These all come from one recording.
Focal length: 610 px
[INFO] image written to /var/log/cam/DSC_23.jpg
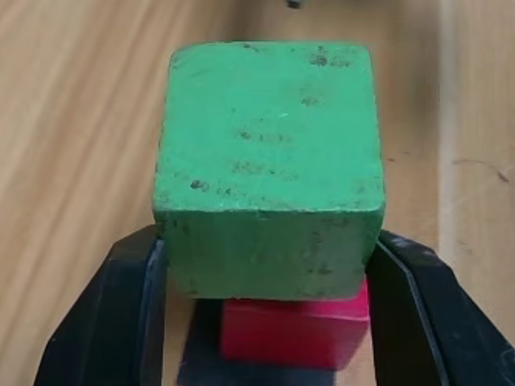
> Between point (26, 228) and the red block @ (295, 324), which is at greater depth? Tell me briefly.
Of point (26, 228) and the red block @ (295, 324), the more distant from the viewpoint is point (26, 228).
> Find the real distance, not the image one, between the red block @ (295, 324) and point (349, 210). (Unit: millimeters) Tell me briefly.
Taking depth into account, the red block @ (295, 324) and point (349, 210) are 72 millimetres apart.
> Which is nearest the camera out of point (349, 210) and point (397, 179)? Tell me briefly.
Comparing point (349, 210) with point (397, 179), the nearer to the camera is point (349, 210).
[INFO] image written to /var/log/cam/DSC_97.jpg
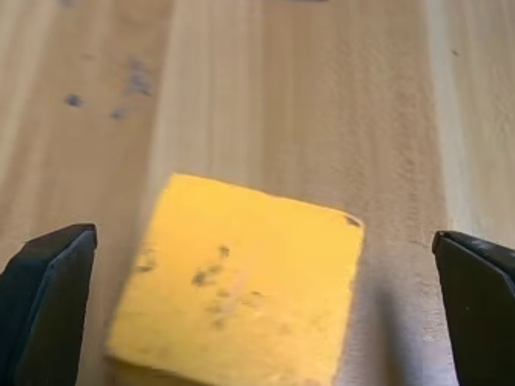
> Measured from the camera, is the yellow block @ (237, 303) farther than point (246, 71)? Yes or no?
no
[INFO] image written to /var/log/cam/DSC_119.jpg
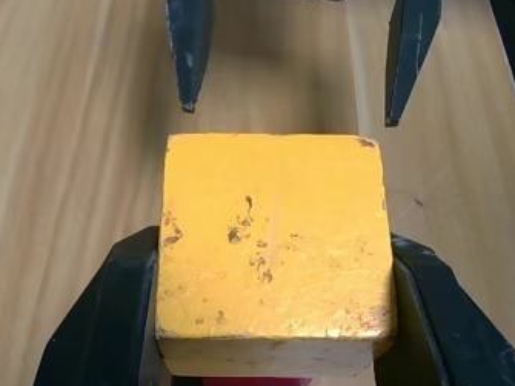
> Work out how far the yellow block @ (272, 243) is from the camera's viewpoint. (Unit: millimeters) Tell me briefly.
The yellow block @ (272, 243) sits 104 millimetres from the camera.
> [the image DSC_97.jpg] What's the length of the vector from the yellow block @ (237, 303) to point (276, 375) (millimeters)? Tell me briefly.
A straight line from the yellow block @ (237, 303) to point (276, 375) would be 14 millimetres long.
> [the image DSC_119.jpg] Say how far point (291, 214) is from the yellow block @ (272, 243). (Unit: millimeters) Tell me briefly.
The estimated distance from the yellow block @ (272, 243) to point (291, 214) is 6 millimetres.
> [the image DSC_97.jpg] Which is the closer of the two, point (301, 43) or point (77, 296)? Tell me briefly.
Looking at point (301, 43) and point (77, 296), the camera sits closer to point (77, 296).
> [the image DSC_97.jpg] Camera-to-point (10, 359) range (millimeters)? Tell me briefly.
From the lens, point (10, 359) is about 75 millimetres away.
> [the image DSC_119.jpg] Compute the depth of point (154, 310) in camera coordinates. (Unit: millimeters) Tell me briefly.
The z-distance from the camera to point (154, 310) is 97 millimetres.
